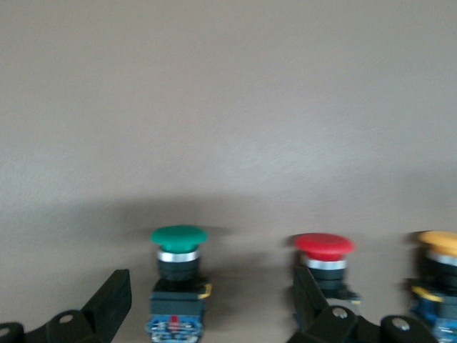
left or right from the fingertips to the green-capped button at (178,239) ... Left
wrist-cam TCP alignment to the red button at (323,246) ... 72 mm to the right, 9 mm up
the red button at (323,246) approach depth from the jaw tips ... 17 mm
